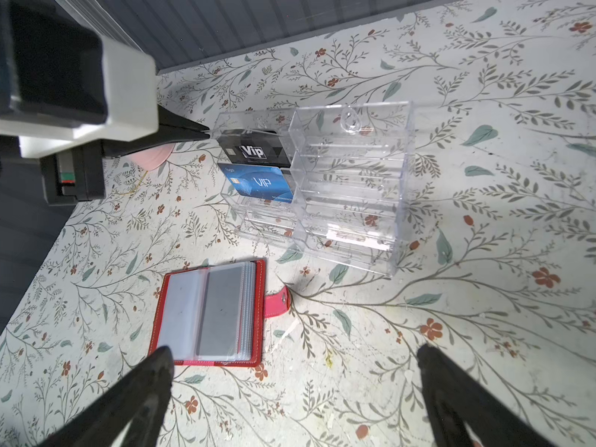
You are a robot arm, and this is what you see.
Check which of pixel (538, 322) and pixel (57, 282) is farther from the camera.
pixel (57, 282)
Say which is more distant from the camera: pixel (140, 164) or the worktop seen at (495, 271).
pixel (140, 164)
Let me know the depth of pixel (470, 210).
0.23 meters
